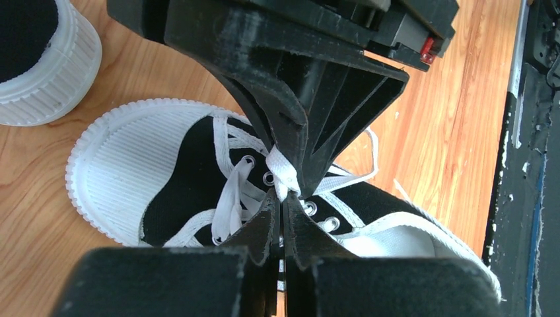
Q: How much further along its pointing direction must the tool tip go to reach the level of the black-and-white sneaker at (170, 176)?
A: 0.6 cm
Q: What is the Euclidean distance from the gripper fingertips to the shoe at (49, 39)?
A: 12.9 cm
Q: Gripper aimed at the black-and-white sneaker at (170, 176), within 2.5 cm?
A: no
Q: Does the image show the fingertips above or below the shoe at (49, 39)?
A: below
